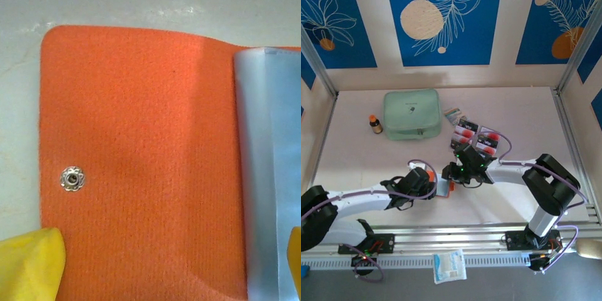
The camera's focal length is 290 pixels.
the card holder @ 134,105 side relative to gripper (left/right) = Left
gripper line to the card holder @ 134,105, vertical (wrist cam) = Up 36 millimeters
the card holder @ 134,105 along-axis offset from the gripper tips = 30 millimeters
